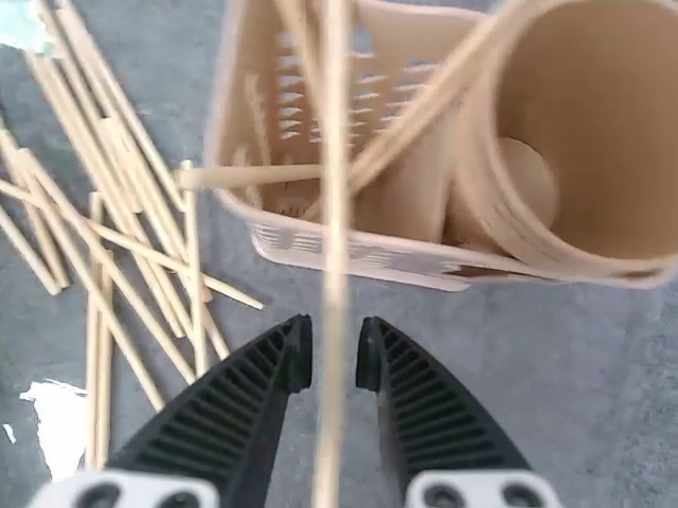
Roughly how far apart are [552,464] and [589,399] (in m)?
0.048

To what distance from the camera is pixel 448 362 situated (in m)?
0.303

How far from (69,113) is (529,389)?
331 mm

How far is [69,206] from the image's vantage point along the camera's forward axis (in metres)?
0.277

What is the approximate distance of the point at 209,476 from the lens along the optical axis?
3.14 inches

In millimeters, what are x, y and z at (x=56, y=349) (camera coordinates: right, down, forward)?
(-165, 54, 270)

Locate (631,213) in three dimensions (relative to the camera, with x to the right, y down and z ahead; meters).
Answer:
(0.094, -0.014, 0.160)

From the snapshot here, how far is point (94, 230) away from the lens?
27.8 centimetres

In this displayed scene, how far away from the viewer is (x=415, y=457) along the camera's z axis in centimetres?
8.5

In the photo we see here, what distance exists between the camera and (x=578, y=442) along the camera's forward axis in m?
0.308

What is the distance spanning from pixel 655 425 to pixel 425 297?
17.7 centimetres

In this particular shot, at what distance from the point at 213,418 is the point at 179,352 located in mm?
202

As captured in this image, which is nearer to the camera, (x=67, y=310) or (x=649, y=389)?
(x=67, y=310)

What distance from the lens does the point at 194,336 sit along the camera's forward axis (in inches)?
10.95

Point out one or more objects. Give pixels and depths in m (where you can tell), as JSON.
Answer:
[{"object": "basket", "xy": [319, 243]}, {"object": "blurred chopstick", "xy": [334, 212]}, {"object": "paper cup", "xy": [572, 159], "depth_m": 0.187}]

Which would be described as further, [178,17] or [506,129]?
[178,17]

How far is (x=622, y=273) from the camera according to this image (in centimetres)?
14.1

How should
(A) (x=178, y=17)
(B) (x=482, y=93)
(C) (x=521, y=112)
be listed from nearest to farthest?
(B) (x=482, y=93) → (C) (x=521, y=112) → (A) (x=178, y=17)
